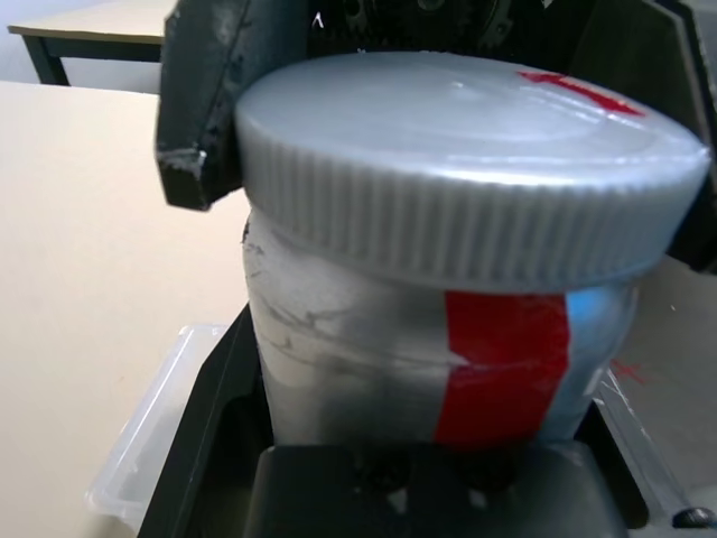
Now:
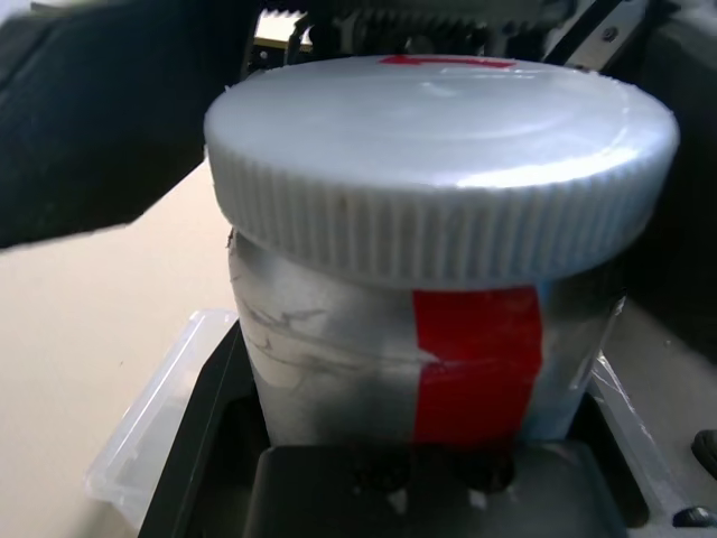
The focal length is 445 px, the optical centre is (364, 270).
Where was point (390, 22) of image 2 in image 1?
moved
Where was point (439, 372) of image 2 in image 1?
moved
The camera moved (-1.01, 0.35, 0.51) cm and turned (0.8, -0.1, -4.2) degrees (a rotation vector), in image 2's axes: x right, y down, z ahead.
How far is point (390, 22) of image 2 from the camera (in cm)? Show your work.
In image 1: it moved, so can't triangulate
Depth by eye: about 9.5 cm
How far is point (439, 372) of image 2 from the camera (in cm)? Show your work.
In image 1: it moved, so can't triangulate
Depth by eye: about 5.9 cm
